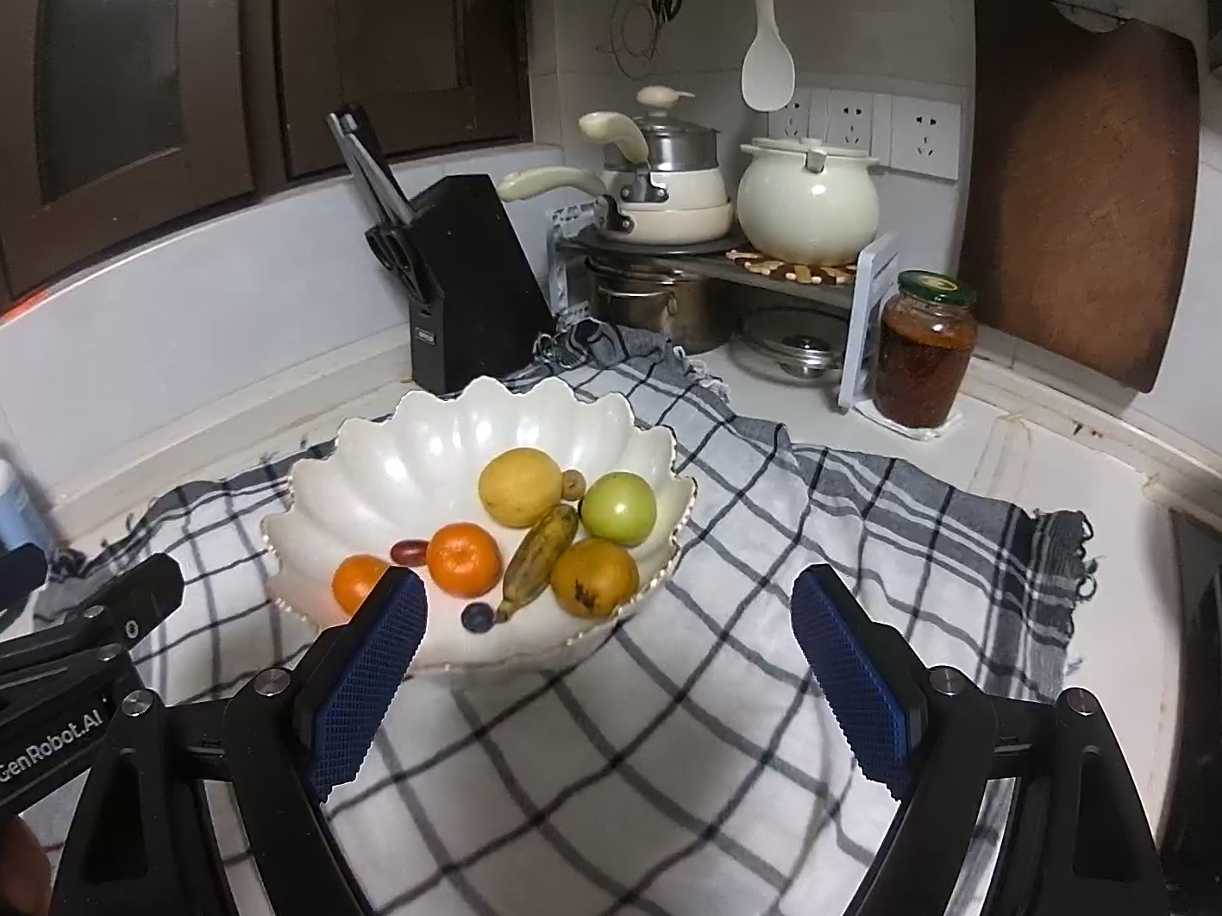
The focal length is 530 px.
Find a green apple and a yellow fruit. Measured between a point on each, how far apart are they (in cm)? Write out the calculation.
Green apple: pixel (617, 506), depth ≈ 32.6 cm
Yellow fruit: pixel (521, 483), depth ≈ 35.9 cm
Gap across the image ≈ 6.5 cm
Depth gap = 35.9 - 32.6 = 3.3 cm
Total distance = √(gap across the image² + depth gap²) = √(6.5² + 3.3²) = 7.3 cm
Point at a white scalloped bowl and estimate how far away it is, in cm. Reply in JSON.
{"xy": [396, 479], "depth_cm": 40.9}
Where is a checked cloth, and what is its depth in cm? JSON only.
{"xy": [674, 790], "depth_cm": 21.9}
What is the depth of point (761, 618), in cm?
31.0
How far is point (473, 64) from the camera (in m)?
0.591
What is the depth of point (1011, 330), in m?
0.455
